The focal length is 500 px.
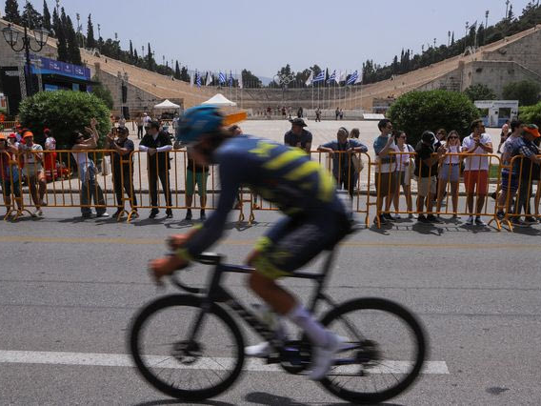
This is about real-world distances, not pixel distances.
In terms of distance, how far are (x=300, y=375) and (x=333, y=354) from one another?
0.90ft

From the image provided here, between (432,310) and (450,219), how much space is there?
4.90 meters

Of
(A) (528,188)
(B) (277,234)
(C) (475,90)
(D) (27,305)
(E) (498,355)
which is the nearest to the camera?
(B) (277,234)

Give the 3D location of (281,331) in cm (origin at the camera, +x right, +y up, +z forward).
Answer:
(7, -77, 304)

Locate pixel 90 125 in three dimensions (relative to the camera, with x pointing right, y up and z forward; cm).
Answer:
(-585, 252, 1639)

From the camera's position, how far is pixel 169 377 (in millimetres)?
3329

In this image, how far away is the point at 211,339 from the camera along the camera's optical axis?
3170 mm

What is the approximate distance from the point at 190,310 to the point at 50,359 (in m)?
1.49

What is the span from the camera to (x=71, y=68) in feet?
171

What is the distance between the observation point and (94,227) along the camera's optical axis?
8.83m

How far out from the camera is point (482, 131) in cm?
949

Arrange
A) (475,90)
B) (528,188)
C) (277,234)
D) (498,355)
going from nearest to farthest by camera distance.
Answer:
(277,234)
(498,355)
(528,188)
(475,90)

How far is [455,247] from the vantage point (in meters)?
7.35

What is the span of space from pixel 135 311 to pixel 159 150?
5285mm

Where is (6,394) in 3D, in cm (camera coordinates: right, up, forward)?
(-177, -128, 339)

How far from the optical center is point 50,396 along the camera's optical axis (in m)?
3.37

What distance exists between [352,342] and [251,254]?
2.78 feet

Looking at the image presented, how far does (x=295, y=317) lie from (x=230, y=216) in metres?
0.71

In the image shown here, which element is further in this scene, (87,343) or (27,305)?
(27,305)

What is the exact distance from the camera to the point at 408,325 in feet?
10.3

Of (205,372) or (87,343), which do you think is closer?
(205,372)

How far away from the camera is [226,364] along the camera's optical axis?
327 centimetres

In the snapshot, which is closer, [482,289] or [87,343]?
[87,343]
